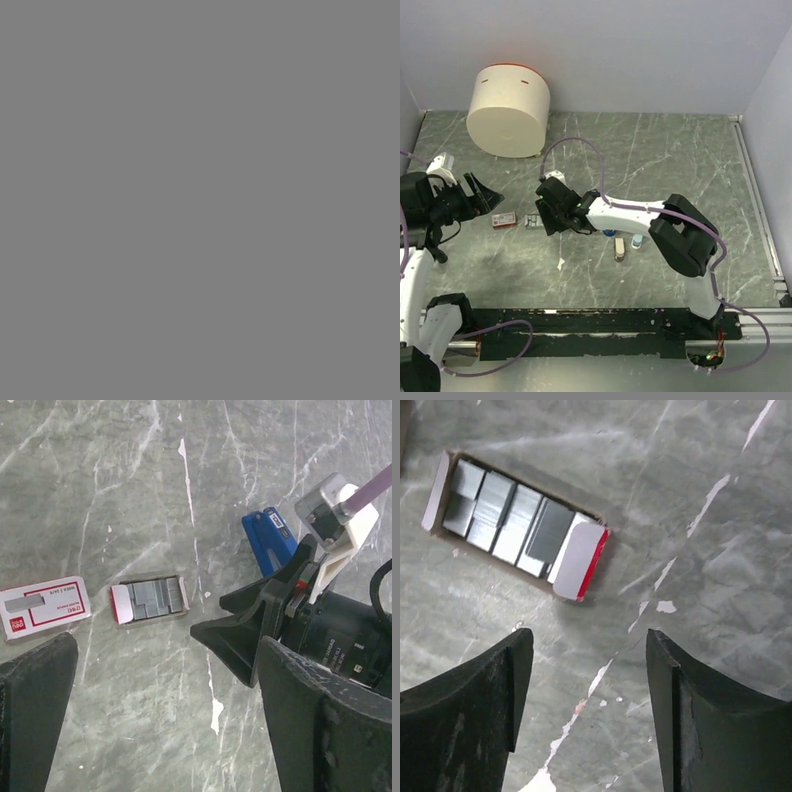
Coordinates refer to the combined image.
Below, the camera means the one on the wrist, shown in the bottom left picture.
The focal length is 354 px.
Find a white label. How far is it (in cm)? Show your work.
Position in the image: (42, 607)
Edge pixels: (1, 616), (86, 595)
Span in the image = √((86 − 1)² + (616 − 595)²) = 88 px
Physical span ≈ 6.6 cm
Depth = focal length × physical span / span in the image = 354 × 6.6 / 88 = 26.6 cm
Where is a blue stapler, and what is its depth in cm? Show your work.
Position in the image: (267, 540)
Edge pixels: (252, 548), (291, 532)
Span in the image = √((291 − 252)² + (548 − 532)²) = 42 px
Physical span ≈ 5.0 cm
Depth = focal length × physical span / span in the image = 354 × 5.0 / 42 = 42.1 cm
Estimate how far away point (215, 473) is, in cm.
41.8
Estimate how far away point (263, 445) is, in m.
0.48
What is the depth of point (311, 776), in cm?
8.5
